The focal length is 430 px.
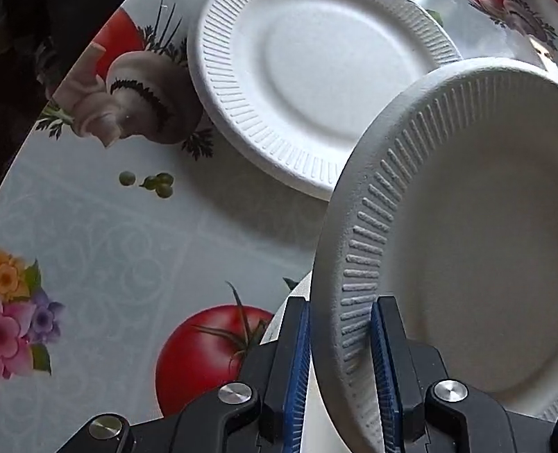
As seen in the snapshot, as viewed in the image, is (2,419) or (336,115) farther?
(336,115)

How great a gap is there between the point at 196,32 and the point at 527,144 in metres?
0.17

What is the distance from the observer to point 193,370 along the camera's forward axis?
0.16 metres

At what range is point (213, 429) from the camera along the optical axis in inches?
2.87

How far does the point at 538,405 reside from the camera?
0.15 m

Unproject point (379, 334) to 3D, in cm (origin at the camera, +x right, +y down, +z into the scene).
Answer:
(2.5, 2.8, 10.5)

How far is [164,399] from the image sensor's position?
0.16m

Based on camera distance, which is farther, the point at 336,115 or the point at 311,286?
the point at 336,115

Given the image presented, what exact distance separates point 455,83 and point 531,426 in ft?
0.36

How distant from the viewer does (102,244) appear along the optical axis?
0.565 ft

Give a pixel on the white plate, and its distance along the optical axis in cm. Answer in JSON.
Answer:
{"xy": [486, 236], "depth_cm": 15.3}

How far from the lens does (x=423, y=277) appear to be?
143mm

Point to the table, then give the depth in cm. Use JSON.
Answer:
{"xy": [75, 236], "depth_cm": 17.0}

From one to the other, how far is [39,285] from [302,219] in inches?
4.85

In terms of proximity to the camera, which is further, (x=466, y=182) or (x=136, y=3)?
(x=136, y=3)

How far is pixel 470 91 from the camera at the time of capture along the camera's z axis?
0.13 metres

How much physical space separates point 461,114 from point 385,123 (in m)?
0.03

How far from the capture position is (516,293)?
0.511ft

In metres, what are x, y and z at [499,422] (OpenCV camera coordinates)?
(0.040, 0.038, 0.067)
